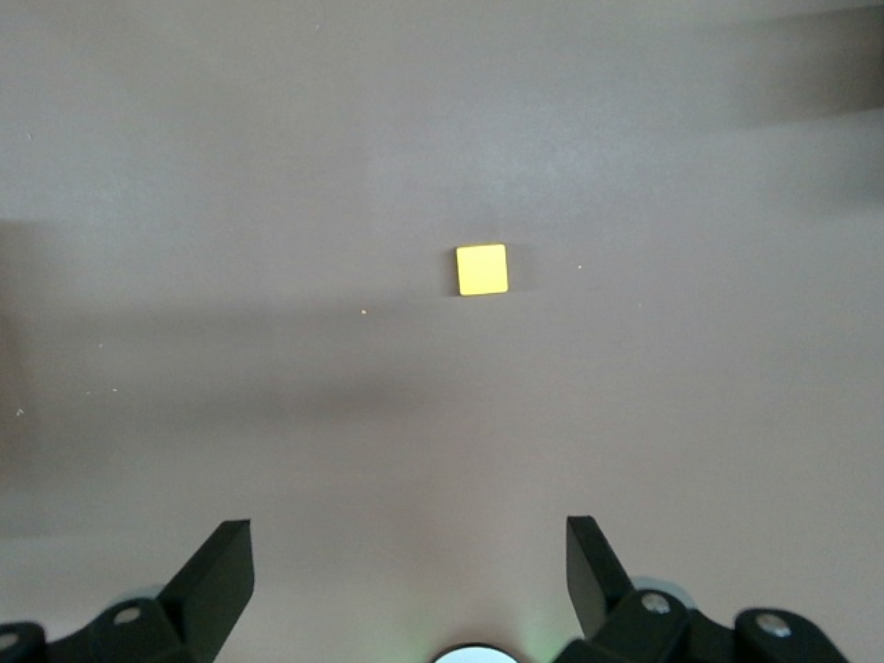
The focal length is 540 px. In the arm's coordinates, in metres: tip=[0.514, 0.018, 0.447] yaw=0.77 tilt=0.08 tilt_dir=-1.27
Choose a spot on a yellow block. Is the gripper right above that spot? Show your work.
Yellow block: pixel (479, 263)
Where the gripper would land: (447, 310)
Offset right in the image ≈ 0.036 m
Offset up in the image ≈ 0.056 m
Image right, in the arm's axes = (cos(yaw), sin(yaw)) = (cos(0.77), sin(0.77)) = (0.718, 0.696)
Image up, in the arm's axes = (-sin(yaw), cos(yaw)) = (-0.696, 0.718)
Move = offset right × image right + offset up × image up = 0.036 × (0.718, 0.696) + 0.056 × (-0.696, 0.718) = (-0.013, 0.065) m
Target = tip + move = (0.514, 0.018) + (-0.013, 0.065) = (0.501, 0.083) m
Length of the move = √((-0.013)² + 0.065²) = 0.066 m
Lined up (within 0.02 m)? 0.066 ≥ 0.02, so no
